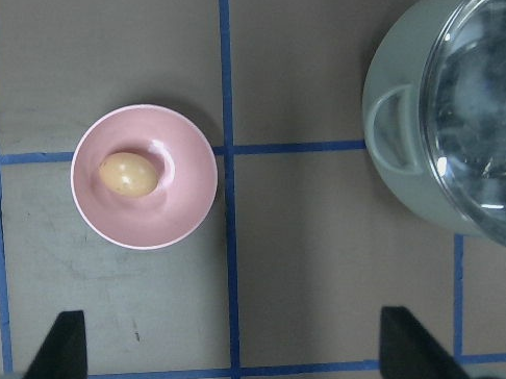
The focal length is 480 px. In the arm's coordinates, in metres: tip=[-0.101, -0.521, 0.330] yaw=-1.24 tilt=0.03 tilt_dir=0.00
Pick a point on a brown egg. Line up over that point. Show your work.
Brown egg: at (127, 174)
Spot straight below the gripper: (200, 183)
Error right in the image ~ -0.071 m
Error up in the image ~ 0.009 m
Image right, in the arm's axes = (cos(yaw), sin(yaw)) = (cos(-1.24), sin(-1.24)) = (0.325, -0.946)
Image up, in the arm's axes = (-sin(yaw), cos(yaw)) = (0.946, 0.325)
Move = error right * image right + error up * image up = -0.071 * (0.325, -0.946) + 0.009 * (0.946, 0.325) = (-0.015, 0.070) m
Goal = tip + move = (-0.101, -0.521) + (-0.015, 0.070) = (-0.116, -0.451) m
Length of the move = sqrt((-0.015)**2 + 0.070**2) = 0.072 m
Lined up before moving (within 0.02 m)? 0.072 >= 0.02, so no
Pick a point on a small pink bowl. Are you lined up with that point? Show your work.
Small pink bowl: at (152, 221)
Spot straight below the gripper: (200, 183)
Error right in the image ~ -0.048 m
Error up in the image ~ -0.039 m
Image right, in the arm's axes = (cos(yaw), sin(yaw)) = (cos(-1.24), sin(-1.24)) = (0.325, -0.946)
Image up, in the arm's axes = (-sin(yaw), cos(yaw)) = (0.946, 0.325)
Move = error right * image right + error up * image up = -0.048 * (0.325, -0.946) + (-0.039) * (0.946, 0.325) = (-0.052, 0.033) m
Goal = tip + move = (-0.101, -0.521) + (-0.052, 0.033) = (-0.153, -0.488) m
Length of the move = sqrt((-0.052)**2 + 0.033**2) = 0.062 m
Lined up (within 0.02 m)? 0.062 >= 0.02, so no
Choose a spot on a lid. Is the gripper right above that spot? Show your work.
Lid: at (472, 80)
Spot straight below the gripper: (200, 183)
Error right in the image ~ 0.251 m
Error up in the image ~ 0.097 m
Image right, in the arm's axes = (cos(yaw), sin(yaw)) = (cos(-1.24), sin(-1.24)) = (0.325, -0.946)
Image up, in the arm's axes = (-sin(yaw), cos(yaw)) = (0.946, 0.325)
Move = error right * image right + error up * image up = 0.251 * (0.325, -0.946) + 0.097 * (0.946, 0.325) = (0.173, -0.206) m
Goal = tip + move = (-0.101, -0.521) + (0.173, -0.206) = (0.072, -0.727) m
Length of the move = sqrt(0.173**2 + (-0.206)**2) = 0.269 m
Lined up (within 0.02 m)? 0.269 >= 0.02, so no
